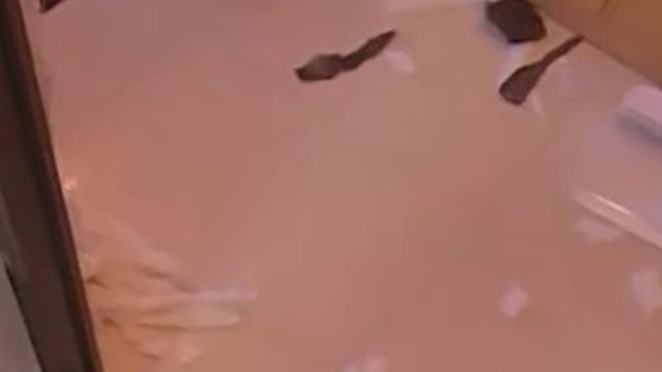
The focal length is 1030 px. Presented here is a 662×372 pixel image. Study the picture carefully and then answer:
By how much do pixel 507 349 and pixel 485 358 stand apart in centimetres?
6.3

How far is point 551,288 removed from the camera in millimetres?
1713

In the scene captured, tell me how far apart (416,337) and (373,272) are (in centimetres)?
15.1

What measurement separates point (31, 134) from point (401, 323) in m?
1.280

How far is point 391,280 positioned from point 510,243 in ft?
1.058

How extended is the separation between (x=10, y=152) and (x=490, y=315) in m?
1.171

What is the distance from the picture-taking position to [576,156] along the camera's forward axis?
1.667 meters

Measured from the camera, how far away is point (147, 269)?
1.494m

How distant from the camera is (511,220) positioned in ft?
5.709

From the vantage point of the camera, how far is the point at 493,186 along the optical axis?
179.7 centimetres

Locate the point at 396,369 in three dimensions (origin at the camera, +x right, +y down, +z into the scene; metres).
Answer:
(0.131, 0.368, 2.049)

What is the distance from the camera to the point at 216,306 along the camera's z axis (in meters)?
1.466

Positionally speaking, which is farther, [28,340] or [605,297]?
[605,297]

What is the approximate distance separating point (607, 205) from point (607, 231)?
1.62 inches

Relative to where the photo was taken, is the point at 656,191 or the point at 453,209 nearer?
the point at 656,191

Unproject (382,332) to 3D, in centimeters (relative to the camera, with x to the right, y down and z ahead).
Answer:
(10.3, 29.5, 205.6)

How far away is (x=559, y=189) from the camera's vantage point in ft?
5.555

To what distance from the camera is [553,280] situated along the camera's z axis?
170.8 centimetres

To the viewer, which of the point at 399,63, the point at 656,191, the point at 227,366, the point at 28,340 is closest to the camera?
the point at 28,340

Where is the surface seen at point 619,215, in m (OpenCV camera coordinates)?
(0.451, 0.047, 1.612)

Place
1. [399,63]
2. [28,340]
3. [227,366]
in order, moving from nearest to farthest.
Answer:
1. [28,340]
2. [227,366]
3. [399,63]

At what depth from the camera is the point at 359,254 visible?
202.4cm
